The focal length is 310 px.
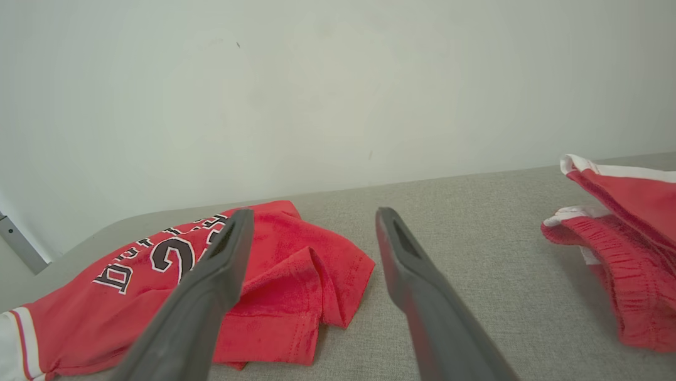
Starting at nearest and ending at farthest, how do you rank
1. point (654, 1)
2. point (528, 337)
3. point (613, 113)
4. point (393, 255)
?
point (393, 255) < point (528, 337) < point (654, 1) < point (613, 113)

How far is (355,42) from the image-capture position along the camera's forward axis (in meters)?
0.484

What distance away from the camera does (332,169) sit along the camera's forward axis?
0.594 meters

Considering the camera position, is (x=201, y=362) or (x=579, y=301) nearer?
(x=201, y=362)

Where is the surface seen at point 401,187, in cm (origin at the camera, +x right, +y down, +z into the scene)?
(8.6, -0.4, 42.7)

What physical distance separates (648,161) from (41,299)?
703mm

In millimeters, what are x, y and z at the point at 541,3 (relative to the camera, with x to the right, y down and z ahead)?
(282, -258, 419)

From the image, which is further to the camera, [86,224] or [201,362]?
[86,224]

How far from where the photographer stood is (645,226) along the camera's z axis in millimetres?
172

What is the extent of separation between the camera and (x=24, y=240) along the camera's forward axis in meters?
0.848

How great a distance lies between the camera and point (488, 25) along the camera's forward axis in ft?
1.452

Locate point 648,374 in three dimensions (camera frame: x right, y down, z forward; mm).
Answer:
(173, 102, 169)

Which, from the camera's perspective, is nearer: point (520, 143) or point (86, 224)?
point (520, 143)

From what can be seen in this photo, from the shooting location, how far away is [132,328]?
247 millimetres

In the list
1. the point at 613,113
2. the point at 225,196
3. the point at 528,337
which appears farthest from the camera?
the point at 225,196

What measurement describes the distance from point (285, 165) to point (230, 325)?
0.414 m

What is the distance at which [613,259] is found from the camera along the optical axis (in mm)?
173

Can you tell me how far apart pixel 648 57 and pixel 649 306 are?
45.1 cm

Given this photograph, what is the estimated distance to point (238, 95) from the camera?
558mm

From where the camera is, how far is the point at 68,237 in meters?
0.859

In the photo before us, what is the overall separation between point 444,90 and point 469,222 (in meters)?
0.265

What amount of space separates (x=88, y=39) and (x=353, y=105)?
54.3 cm

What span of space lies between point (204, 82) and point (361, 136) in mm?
312
